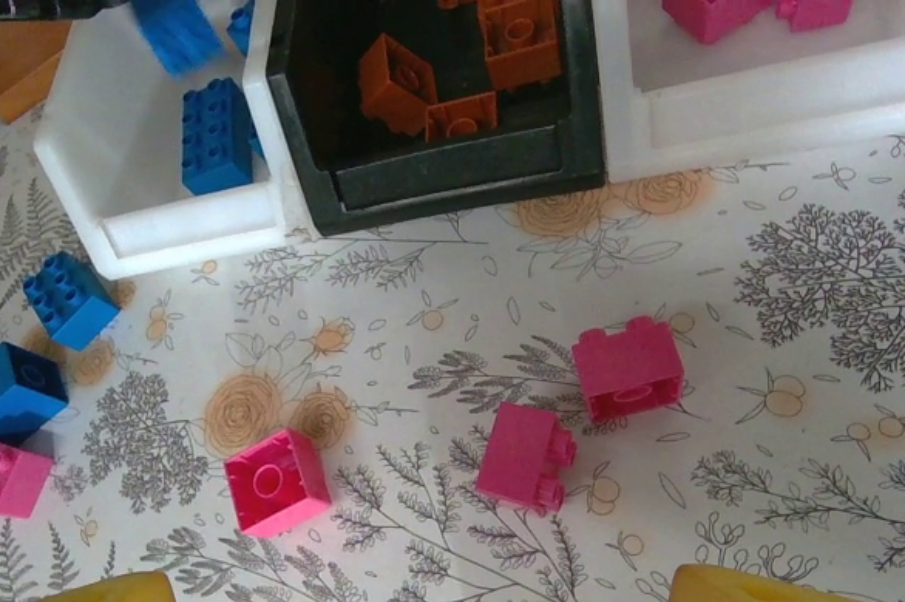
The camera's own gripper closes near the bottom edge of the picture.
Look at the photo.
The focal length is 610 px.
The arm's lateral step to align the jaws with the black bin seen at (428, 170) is 0.5 cm right.
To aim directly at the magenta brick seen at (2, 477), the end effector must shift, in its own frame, down.
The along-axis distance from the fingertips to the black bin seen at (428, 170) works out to 18.1 cm.
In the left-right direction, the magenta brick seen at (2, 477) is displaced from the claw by 19.8 cm left.
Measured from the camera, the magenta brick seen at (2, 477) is 28.5 cm away.
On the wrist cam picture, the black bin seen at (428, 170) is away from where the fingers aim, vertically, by 4.2 cm up.
